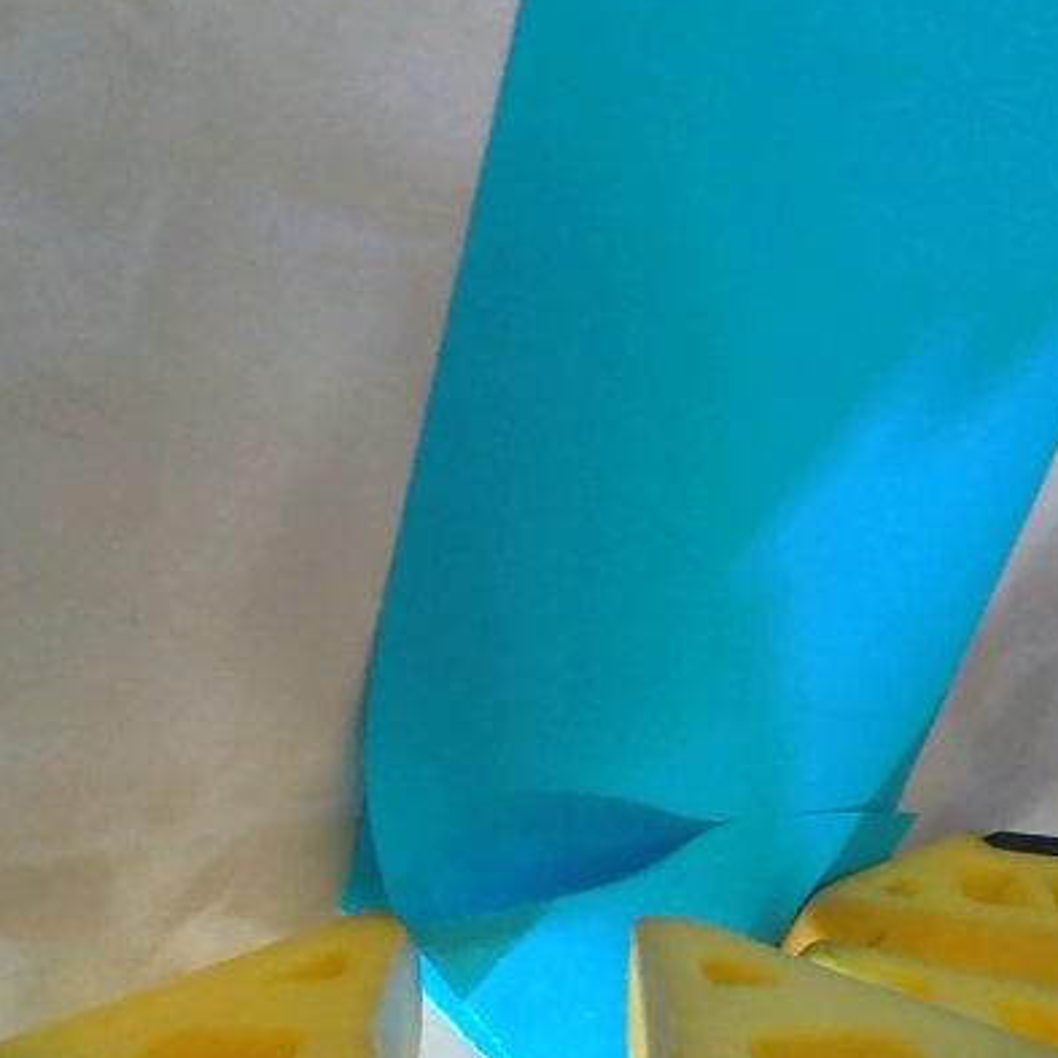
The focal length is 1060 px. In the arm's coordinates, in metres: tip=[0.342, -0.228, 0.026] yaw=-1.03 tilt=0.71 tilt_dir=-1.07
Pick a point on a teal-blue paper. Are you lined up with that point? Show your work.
Teal-blue paper: pixel (825, 192)
Going straight down, the gripper lands at: (455, 901)
Error right in the image ≈ 0.042 m
Error up in the image ≈ 0.061 m
Image right, in the arm's axes = (cos(yaw), sin(yaw)) = (cos(-1.03), sin(-1.03)) = (0.515, -0.857)
Image up, in the arm's axes = (-sin(yaw), cos(yaw)) = (0.857, 0.515)
Move = error right × image right + error up × image up = 0.042 × (0.515, -0.857) + 0.061 × (0.857, 0.515) = (0.074, -0.005) m
New position = tip + move = (0.342, -0.228) + (0.074, -0.005) = (0.416, -0.233) m
Length of the move = √(0.074² + (-0.005)²) = 0.074 m
Lined up (within 0.02 m)? 0.074 ≥ 0.02, so no
